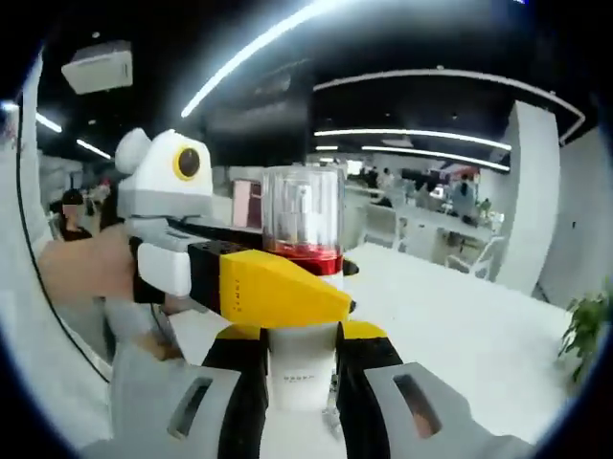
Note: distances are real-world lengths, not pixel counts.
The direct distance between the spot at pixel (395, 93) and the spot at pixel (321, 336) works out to 4.02 m.
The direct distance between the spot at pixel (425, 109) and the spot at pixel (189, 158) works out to 4.28 m.
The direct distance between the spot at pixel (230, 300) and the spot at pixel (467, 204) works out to 4.51 m.
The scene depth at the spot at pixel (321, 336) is 0.09 m.
